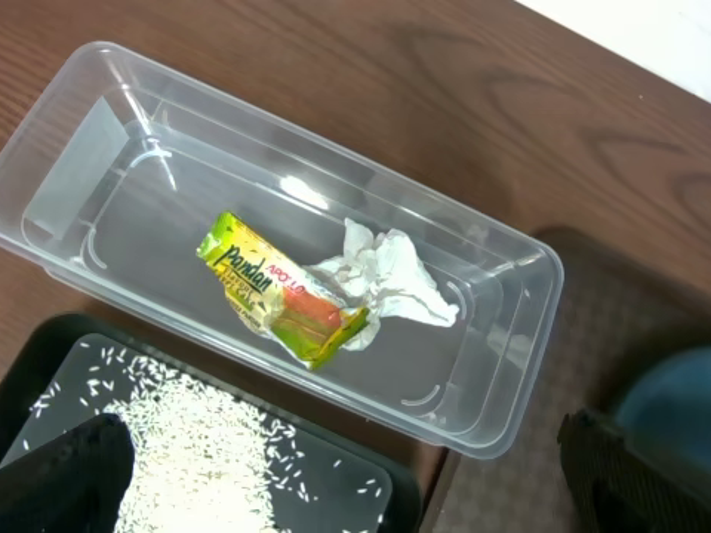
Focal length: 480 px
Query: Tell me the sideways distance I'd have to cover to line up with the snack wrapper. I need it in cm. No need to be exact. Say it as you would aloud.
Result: Left: four centimetres.
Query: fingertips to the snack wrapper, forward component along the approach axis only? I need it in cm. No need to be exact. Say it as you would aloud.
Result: Twenty-two centimetres.
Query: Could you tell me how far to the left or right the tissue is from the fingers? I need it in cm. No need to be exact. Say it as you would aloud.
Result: Right: three centimetres.
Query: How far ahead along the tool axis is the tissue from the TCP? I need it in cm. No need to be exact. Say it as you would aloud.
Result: Twenty-three centimetres.
